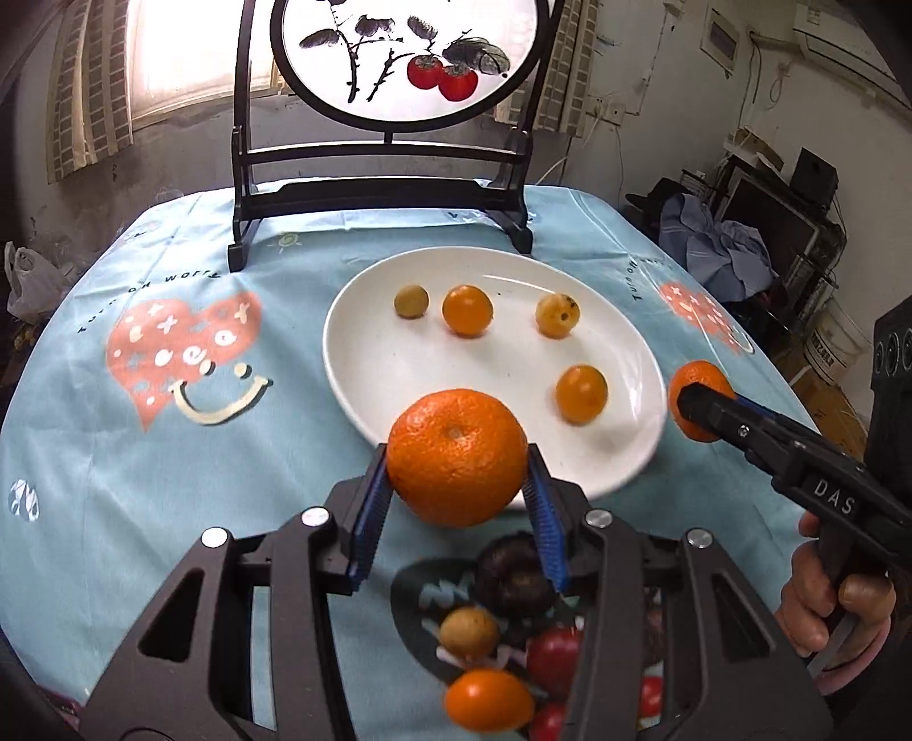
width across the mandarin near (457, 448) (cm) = 4.3
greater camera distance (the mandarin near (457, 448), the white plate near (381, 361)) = white plate
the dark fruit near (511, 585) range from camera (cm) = 14.2
